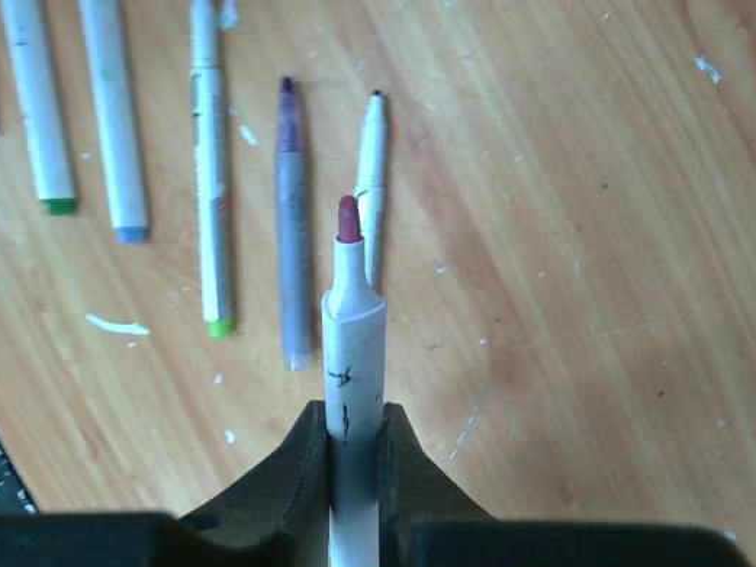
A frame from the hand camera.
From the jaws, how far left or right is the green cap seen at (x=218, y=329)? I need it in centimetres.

5.9 centimetres to the left.

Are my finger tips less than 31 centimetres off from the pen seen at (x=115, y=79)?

Yes.

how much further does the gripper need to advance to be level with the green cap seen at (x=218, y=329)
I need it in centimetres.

Roughly 6.9 centimetres.

